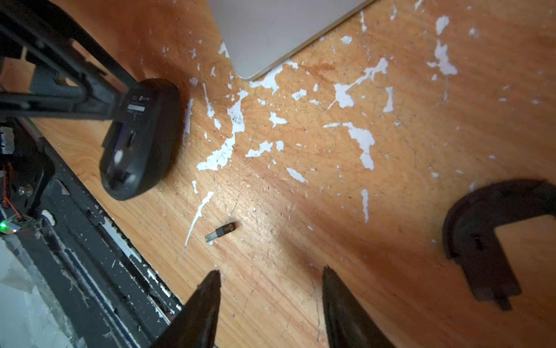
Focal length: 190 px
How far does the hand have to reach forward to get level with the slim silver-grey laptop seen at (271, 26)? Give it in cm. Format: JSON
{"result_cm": 10.2}
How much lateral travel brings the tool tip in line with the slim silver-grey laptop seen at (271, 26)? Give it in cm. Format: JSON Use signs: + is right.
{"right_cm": -0.2}
